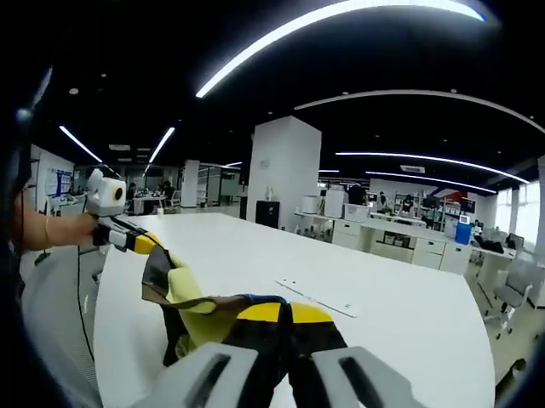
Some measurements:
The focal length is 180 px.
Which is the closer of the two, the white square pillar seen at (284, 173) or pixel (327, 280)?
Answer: pixel (327, 280)
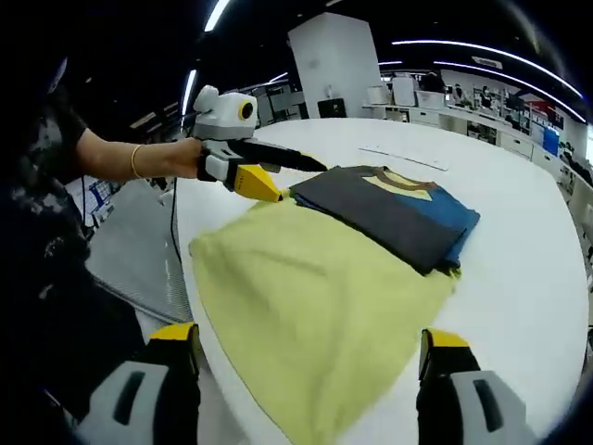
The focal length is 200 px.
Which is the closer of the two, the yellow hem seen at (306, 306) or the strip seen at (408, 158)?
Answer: yellow hem
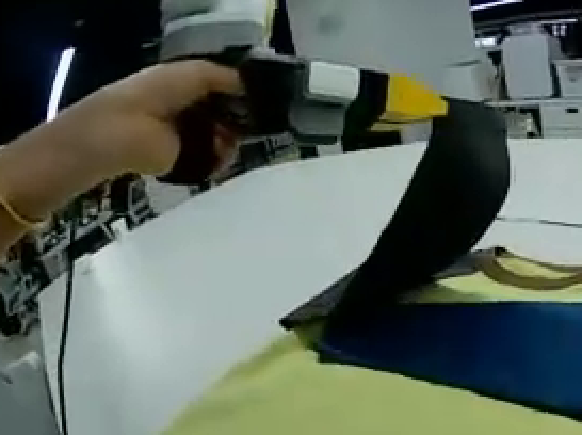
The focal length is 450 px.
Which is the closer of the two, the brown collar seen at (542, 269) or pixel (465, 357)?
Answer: pixel (465, 357)
